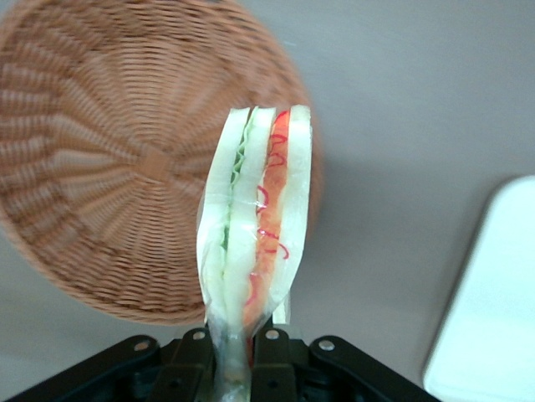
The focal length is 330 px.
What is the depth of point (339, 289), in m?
0.341
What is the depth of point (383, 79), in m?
0.279
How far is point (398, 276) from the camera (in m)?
0.332
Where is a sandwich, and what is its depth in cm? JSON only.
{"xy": [255, 226], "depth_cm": 13.8}
